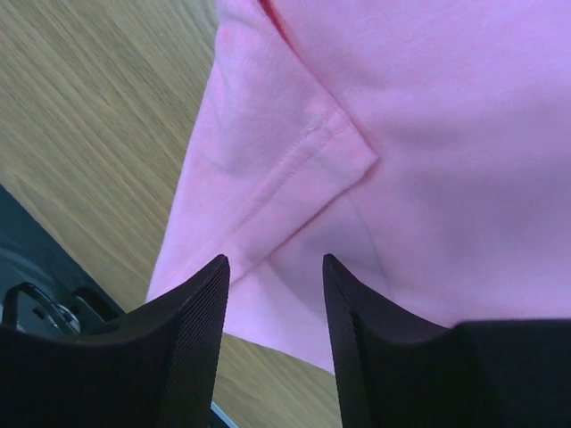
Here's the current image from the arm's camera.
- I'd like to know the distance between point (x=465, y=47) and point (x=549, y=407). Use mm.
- Approx. 103 mm.
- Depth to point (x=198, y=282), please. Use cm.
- Approx. 11.1 cm.
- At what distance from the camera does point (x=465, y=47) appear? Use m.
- Approx. 0.102 m.
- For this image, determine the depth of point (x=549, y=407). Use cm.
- Approx. 2.9 cm.
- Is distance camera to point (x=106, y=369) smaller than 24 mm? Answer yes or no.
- No.
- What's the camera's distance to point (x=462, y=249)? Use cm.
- Approx. 13.3 cm.
